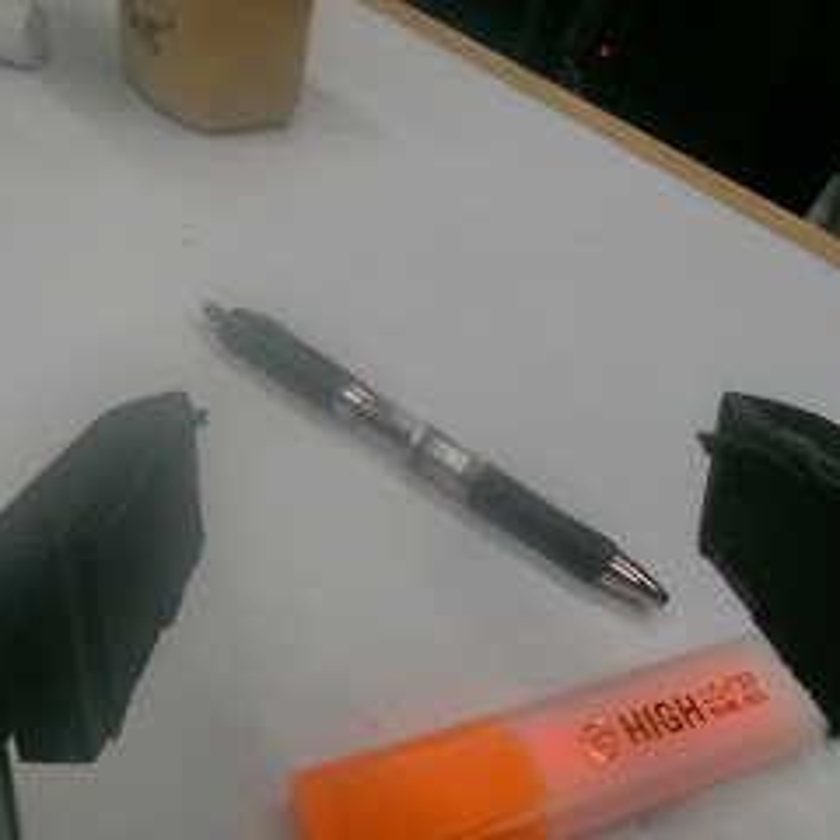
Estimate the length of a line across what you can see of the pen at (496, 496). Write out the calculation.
Actual span: about 15.0 cm
Edges: (206, 306), (663, 605)
Span in pixels = sqrt((663 - 206)^2 + (605 - 306)^2) = 546 px
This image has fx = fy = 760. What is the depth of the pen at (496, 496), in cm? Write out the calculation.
Distance = focal length * actual span / span in pixels = 760 * 15.0 / 546 = 20.9 cm
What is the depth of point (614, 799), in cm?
13.8
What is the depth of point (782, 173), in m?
1.531
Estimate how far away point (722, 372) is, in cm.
27.5
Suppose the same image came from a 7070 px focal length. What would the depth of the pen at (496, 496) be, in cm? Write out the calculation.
Distance = focal length * actual span / span in pixels = 7070 * 15.0 / 546 = 194.2 cm
